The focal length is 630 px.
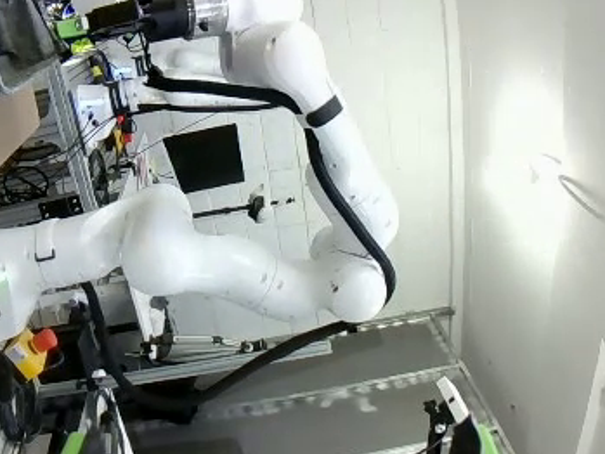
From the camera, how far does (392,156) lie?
3.95 metres

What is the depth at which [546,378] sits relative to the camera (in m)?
3.03

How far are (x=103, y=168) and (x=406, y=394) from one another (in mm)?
2423

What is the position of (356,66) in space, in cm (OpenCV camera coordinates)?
(33.3, -96.9, 372.0)

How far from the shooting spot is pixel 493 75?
10.891 feet

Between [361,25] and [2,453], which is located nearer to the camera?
[2,453]

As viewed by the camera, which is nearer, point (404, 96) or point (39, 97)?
point (39, 97)

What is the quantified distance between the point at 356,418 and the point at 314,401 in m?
0.29

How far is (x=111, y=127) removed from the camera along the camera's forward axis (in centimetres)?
213.3

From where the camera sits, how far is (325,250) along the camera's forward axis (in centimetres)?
99.0

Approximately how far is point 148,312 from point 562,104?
2001 millimetres

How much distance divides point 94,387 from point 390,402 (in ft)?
8.96

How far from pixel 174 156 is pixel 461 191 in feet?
6.51

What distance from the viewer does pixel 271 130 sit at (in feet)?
12.39

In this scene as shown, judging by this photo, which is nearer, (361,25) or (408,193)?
(361,25)

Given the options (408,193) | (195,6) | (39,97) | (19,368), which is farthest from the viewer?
(408,193)

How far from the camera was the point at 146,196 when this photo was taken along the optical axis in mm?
1008

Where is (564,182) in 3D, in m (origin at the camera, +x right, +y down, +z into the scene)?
(1.190, -0.214, 2.695)

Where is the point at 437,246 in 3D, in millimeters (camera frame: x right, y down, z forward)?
(919, 126, 4207)

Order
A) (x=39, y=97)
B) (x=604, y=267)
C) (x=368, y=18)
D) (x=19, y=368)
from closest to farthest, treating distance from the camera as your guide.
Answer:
(x=19, y=368) → (x=39, y=97) → (x=604, y=267) → (x=368, y=18)

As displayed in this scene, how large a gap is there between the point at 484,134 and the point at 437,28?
0.72 meters

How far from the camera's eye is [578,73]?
8.157 feet

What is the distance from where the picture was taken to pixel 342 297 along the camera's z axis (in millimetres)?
957
